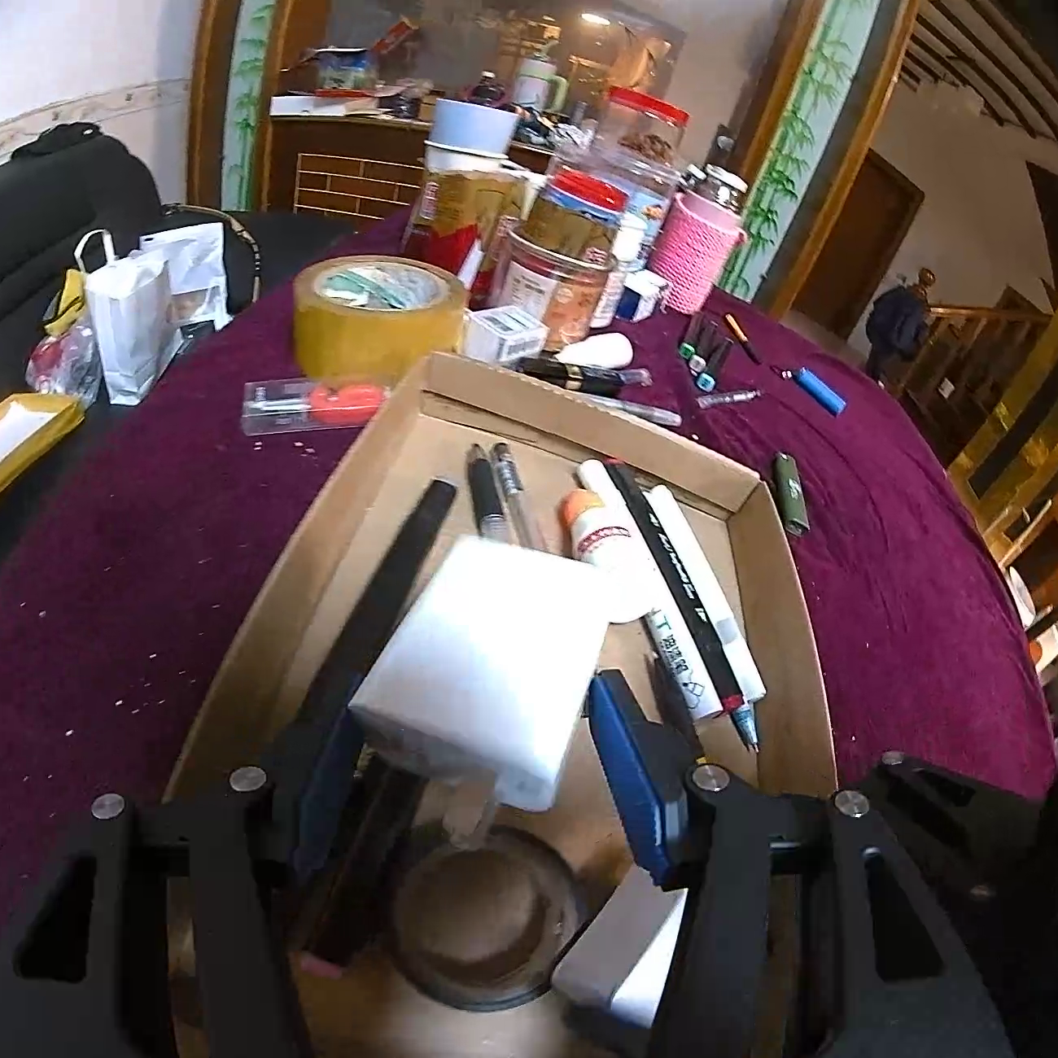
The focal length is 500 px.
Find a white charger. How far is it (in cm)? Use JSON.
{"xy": [491, 652], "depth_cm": 10.4}
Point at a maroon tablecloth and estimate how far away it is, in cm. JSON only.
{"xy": [116, 587], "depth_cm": 16.5}
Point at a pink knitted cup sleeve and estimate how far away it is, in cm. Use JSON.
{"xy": [694, 253], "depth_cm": 43.3}
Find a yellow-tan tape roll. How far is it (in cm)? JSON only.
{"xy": [378, 318], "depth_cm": 24.1}
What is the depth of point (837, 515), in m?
0.323
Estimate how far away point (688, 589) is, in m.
0.207
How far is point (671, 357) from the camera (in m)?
0.404
